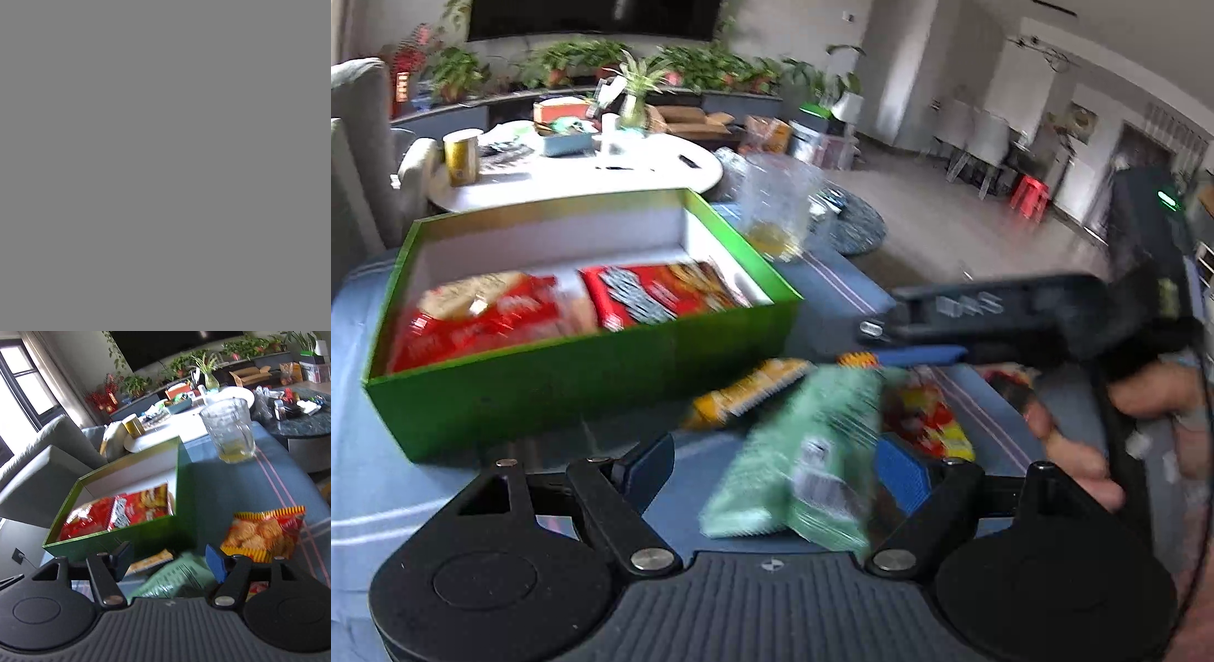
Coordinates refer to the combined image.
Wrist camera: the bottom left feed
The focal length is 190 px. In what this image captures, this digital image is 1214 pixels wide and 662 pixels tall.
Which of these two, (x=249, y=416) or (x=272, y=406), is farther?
(x=272, y=406)

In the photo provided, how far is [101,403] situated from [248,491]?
242.3 cm

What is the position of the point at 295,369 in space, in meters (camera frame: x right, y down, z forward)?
(1.632, -1.627, 1.552)

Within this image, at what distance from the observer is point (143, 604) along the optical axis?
2.10 inches

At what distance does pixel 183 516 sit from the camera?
0.220 metres

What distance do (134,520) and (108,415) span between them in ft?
7.882

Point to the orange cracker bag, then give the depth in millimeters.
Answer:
(261,532), 169 millimeters

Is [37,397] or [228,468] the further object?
[37,397]

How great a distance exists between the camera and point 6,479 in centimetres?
60.8

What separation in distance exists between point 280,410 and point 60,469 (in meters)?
0.898

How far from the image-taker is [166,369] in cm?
204.0

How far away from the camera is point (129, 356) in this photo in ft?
6.247

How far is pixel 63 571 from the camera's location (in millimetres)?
71

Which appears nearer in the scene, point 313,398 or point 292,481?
point 292,481

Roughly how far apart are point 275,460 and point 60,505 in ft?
2.713

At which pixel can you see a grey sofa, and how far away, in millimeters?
[47, 463], 520 millimeters

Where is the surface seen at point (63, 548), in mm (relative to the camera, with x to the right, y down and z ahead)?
(-175, 88, 280)

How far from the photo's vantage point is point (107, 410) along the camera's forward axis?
2209 mm

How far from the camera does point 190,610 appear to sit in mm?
51
